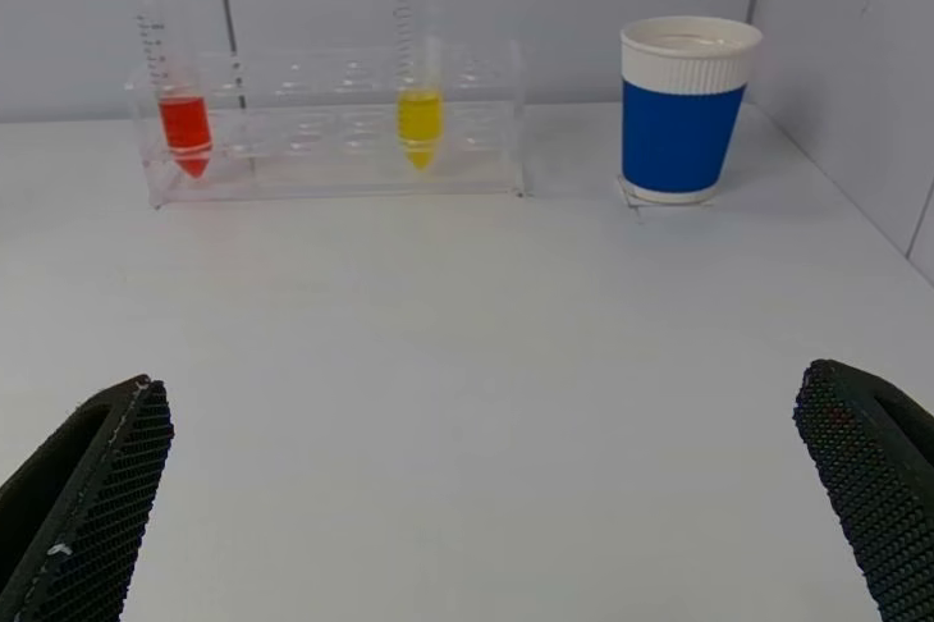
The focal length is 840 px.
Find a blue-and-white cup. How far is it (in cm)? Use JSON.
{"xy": [688, 51], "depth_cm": 44.4}
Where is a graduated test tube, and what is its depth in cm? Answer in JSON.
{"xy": [172, 62], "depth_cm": 55.1}
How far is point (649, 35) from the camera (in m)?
0.48
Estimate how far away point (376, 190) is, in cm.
53.4
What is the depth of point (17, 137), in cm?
64.4
